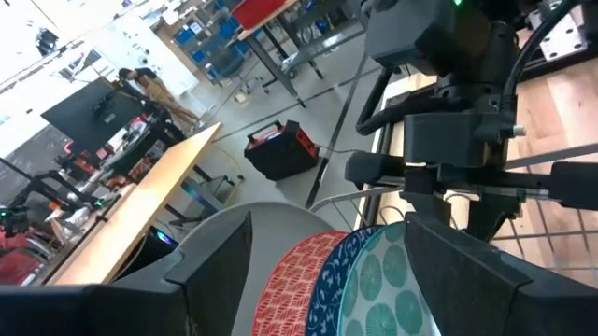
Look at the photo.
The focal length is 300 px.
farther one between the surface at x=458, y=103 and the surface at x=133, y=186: the surface at x=133, y=186
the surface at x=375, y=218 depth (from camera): 51.9 cm
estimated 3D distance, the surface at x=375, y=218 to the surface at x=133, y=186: 206.4 cm
